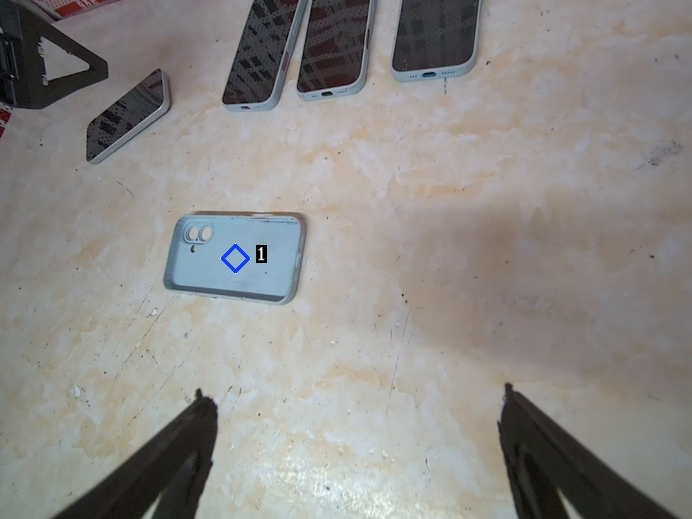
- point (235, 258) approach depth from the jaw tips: 18.4 cm
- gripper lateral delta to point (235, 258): 11.3 cm to the left
